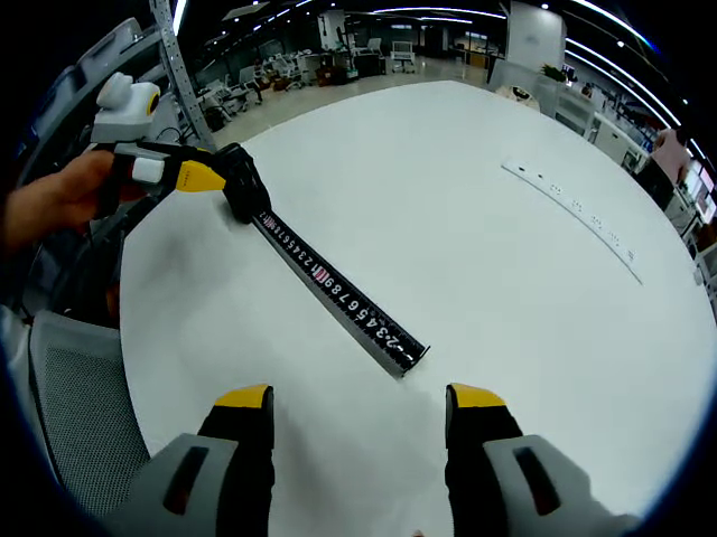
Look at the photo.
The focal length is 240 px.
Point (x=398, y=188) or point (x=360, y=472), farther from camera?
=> Point (x=398, y=188)
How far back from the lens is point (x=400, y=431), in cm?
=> 13.6 centimeters
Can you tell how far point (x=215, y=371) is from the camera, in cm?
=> 16.4 centimeters
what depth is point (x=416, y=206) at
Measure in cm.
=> 24.5 centimeters
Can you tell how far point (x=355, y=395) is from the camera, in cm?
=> 15.2 centimeters
